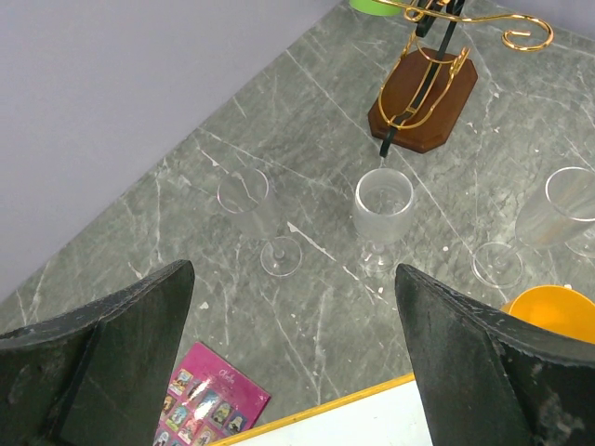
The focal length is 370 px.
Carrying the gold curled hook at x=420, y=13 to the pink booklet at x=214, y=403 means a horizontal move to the left in the frame.
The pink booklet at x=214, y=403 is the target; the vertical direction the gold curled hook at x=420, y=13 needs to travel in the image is down.
